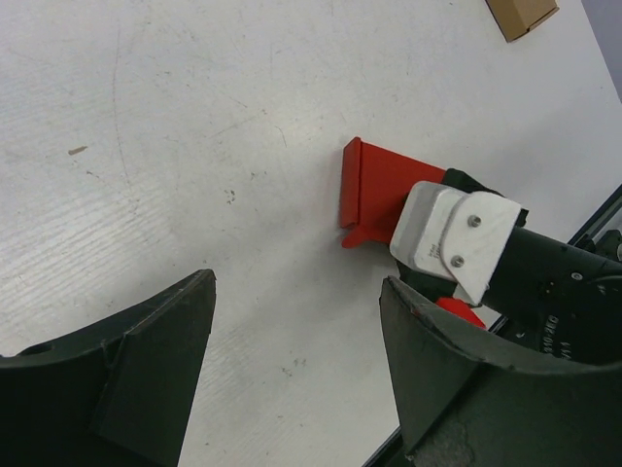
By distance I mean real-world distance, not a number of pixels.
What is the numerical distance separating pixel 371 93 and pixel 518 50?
25.6 centimetres

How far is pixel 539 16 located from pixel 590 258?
1.360 ft

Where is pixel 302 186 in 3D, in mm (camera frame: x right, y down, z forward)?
(-6, -45, 337)

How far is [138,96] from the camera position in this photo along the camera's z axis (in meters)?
0.28

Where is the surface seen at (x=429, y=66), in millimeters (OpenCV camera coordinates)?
(131, -187, 416)

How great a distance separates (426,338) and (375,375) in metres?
0.29

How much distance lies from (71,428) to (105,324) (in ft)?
0.10

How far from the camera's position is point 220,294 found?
29.8 centimetres

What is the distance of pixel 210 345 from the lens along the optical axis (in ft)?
0.96

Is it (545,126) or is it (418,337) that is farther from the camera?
(545,126)

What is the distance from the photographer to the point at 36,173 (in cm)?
25.1

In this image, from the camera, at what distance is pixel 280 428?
0.31 metres

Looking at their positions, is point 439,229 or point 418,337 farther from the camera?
point 439,229

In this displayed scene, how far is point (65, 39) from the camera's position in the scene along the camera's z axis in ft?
0.87

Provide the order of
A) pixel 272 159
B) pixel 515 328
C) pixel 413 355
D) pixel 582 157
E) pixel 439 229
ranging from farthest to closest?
pixel 582 157 > pixel 515 328 > pixel 272 159 > pixel 439 229 > pixel 413 355

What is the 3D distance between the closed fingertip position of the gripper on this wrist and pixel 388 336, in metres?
0.04

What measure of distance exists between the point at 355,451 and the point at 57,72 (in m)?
0.38

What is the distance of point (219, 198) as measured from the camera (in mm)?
303

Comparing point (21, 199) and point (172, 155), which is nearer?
point (21, 199)

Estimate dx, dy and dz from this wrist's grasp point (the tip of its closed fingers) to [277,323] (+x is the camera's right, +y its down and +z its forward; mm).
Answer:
(-21, 54, 167)

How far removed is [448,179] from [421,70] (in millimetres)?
234

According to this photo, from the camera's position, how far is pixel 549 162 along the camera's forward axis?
499 mm

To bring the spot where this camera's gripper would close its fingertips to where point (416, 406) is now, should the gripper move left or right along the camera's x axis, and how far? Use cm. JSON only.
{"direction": "right", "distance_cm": 3.3}

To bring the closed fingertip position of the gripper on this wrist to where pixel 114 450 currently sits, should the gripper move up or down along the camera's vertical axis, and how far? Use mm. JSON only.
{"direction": "down", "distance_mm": 27}

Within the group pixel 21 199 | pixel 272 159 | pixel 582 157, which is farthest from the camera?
pixel 582 157

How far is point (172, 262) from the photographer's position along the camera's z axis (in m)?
0.28

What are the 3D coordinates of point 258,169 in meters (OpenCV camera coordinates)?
(-0.043, -0.057, 0.319)
